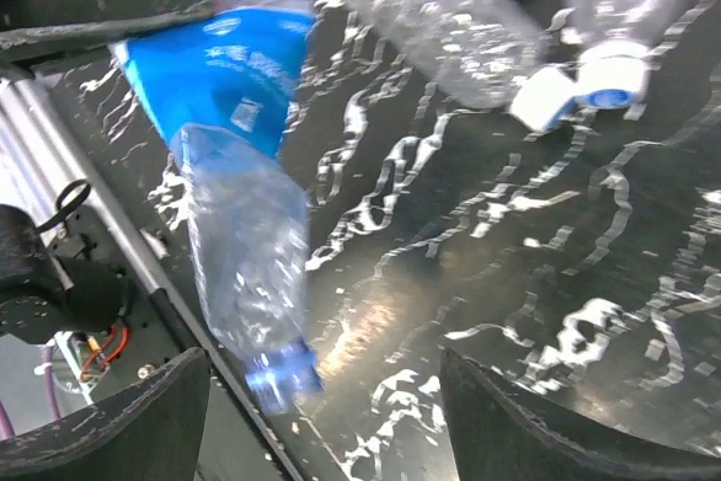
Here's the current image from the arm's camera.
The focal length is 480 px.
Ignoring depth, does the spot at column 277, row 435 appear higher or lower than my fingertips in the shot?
Lower.
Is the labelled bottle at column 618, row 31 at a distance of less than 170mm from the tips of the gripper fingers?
No.
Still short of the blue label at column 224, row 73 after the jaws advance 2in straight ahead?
Yes.
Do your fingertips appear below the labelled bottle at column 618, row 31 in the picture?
Yes.
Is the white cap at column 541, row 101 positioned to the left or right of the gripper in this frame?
right
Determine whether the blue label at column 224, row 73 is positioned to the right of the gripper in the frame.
No.
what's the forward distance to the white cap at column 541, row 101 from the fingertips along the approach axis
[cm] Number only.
17.4
